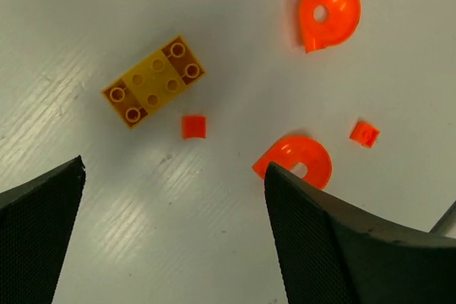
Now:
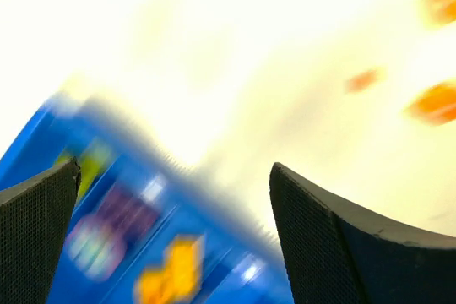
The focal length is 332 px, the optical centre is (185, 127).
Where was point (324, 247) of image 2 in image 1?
on the gripper
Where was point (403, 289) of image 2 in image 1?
on the gripper
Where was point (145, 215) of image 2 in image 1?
out of view
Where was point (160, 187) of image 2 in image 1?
out of view
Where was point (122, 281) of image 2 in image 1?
out of view
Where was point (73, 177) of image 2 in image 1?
on the gripper
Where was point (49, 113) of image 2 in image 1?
out of view
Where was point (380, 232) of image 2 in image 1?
on the gripper
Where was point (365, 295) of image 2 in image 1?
on the gripper
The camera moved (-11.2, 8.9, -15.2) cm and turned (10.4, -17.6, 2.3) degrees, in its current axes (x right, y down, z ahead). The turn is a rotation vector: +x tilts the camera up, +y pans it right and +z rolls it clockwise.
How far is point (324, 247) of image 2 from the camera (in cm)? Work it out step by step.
Same point in image 1: it moves with the camera, so can't triangulate
Depth ≈ 8.9 cm
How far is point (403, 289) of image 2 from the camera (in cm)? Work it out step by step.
Same point in image 1: it moves with the camera, so can't triangulate
Depth ≈ 5.8 cm
